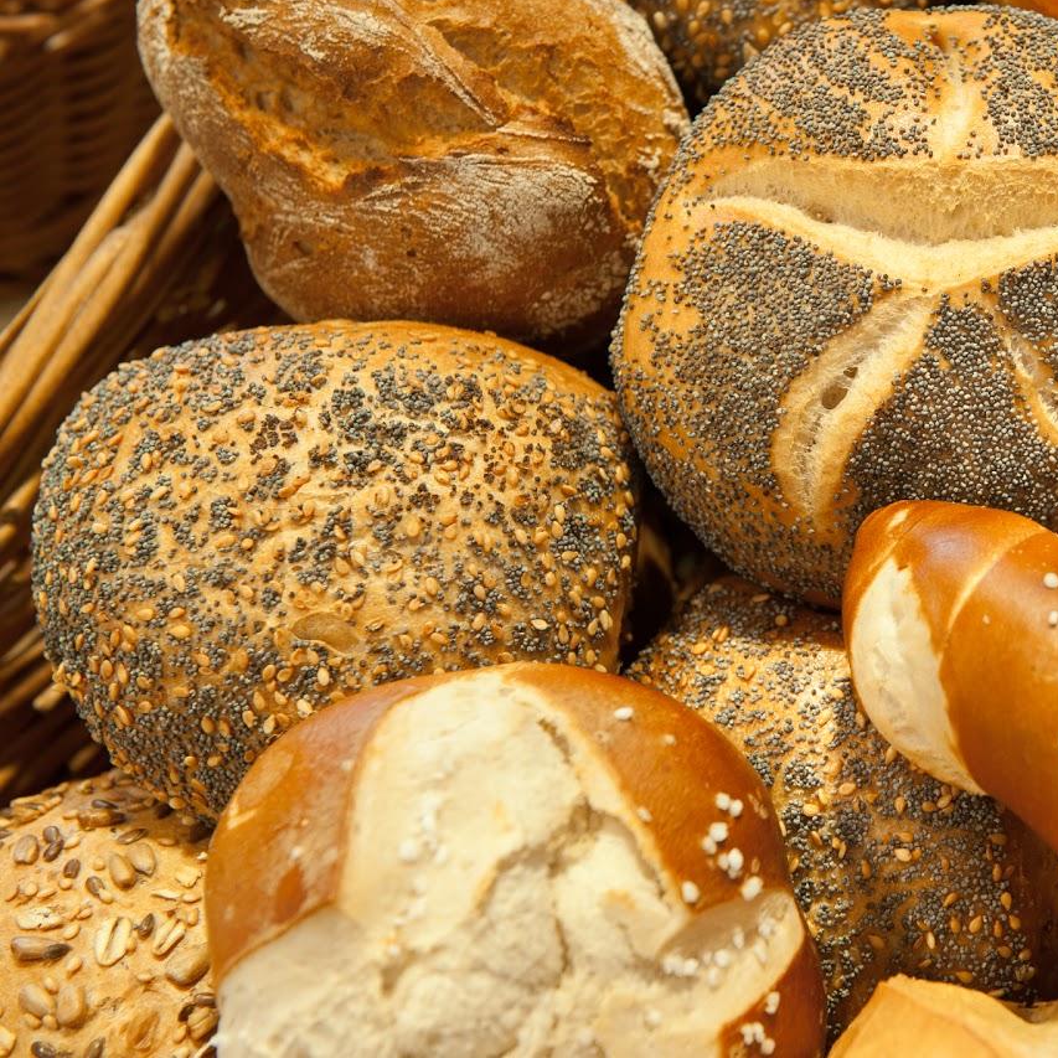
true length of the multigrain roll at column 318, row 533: 9.8cm.
